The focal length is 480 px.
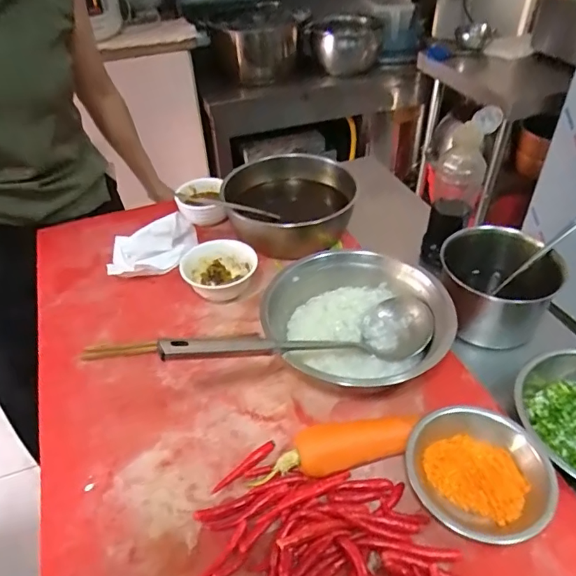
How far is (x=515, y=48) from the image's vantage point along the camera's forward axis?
1.610m

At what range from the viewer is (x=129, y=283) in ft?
2.466

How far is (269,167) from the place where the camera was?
873 millimetres

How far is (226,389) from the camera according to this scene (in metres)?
0.598

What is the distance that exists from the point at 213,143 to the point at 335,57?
52.9 cm

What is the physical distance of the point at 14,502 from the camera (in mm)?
1259

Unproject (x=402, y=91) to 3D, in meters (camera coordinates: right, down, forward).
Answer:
(0.419, -0.720, 1.774)

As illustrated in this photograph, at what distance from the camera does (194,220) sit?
0.827 m

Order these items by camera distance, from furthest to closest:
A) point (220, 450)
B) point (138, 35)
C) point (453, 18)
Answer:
point (453, 18)
point (138, 35)
point (220, 450)

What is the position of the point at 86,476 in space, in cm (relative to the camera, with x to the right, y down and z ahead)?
(-21.4, 19.9, 51.3)

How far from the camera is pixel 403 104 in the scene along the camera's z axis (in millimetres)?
1836

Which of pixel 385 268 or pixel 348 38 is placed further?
pixel 348 38

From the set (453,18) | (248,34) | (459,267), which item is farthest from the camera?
(453,18)

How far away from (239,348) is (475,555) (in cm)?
29.8

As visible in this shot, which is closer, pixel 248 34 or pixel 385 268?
pixel 385 268

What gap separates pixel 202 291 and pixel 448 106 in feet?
4.879

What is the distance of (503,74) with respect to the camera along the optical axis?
1676 mm

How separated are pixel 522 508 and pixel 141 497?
0.377 metres

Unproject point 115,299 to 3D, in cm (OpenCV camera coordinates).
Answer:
(-25.8, 1.8, 72.5)

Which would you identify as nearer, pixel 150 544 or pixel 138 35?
pixel 150 544

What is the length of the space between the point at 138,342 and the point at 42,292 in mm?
191

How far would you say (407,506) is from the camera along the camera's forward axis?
0.486 meters

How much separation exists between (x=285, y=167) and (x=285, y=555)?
619mm
